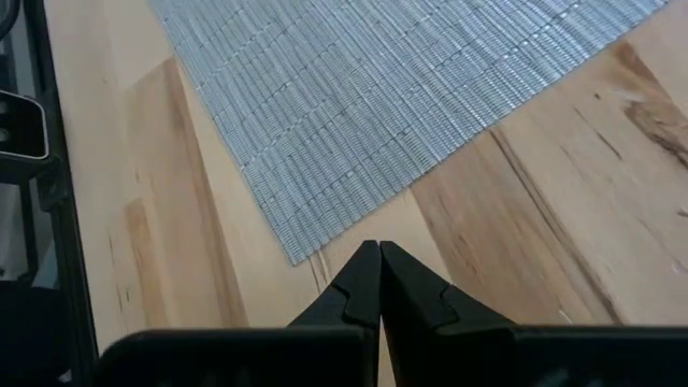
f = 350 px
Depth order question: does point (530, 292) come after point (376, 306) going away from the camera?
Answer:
yes
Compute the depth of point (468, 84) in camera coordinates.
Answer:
13.0 cm
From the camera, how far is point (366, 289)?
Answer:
7.1 cm
